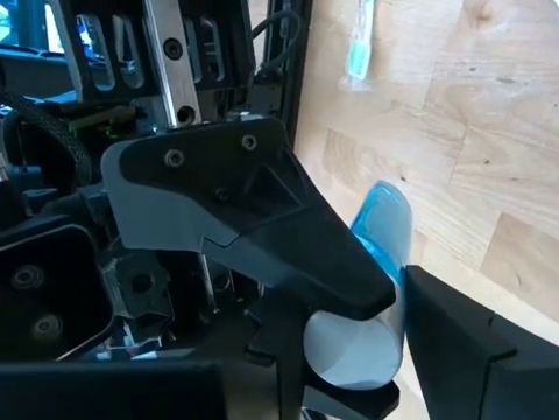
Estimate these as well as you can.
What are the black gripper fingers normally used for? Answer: They are used for grasping and holding objects.
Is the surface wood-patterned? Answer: Yes, it is.
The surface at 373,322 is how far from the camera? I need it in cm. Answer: 7.4 centimetres
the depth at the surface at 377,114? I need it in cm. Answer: 32.9 centimetres
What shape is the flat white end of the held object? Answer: Round
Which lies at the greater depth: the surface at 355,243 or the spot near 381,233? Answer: The spot near 381,233
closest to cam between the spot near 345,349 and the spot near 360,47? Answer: The spot near 345,349
